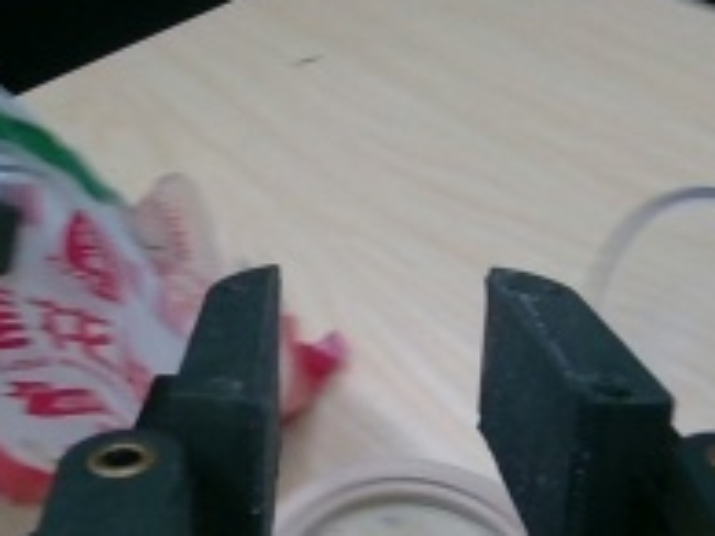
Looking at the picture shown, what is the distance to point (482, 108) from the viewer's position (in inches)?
18.22

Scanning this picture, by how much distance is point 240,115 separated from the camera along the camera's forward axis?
47.5 cm

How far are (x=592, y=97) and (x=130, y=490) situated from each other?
44.3 centimetres

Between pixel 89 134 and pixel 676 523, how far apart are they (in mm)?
455

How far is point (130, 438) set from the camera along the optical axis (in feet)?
0.228

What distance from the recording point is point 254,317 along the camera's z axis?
89mm

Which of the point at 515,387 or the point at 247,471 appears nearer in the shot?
the point at 247,471

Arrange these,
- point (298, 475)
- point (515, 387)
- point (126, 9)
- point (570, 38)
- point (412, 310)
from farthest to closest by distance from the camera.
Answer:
point (126, 9) → point (570, 38) → point (412, 310) → point (298, 475) → point (515, 387)

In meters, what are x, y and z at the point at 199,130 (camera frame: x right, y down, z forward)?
(-0.094, -0.081, 0.468)

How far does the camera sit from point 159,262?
0.196 meters

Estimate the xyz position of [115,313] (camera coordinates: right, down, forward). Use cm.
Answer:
(-6.1, 1.2, 19.8)

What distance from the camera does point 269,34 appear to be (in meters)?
0.543

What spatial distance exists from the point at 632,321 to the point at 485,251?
7.3cm

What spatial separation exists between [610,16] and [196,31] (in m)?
0.278

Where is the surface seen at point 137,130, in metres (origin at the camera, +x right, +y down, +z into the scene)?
(-0.132, -0.083, 0.473)

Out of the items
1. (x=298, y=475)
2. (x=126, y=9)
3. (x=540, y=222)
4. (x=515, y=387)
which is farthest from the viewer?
(x=126, y=9)

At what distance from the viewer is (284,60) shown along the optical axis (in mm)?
517

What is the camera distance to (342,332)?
1.142 feet

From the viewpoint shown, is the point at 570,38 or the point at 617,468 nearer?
the point at 617,468

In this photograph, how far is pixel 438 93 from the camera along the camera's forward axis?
47.6 cm

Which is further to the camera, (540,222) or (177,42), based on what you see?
(177,42)

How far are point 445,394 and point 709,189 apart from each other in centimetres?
18.0

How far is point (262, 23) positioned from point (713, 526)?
0.534 metres
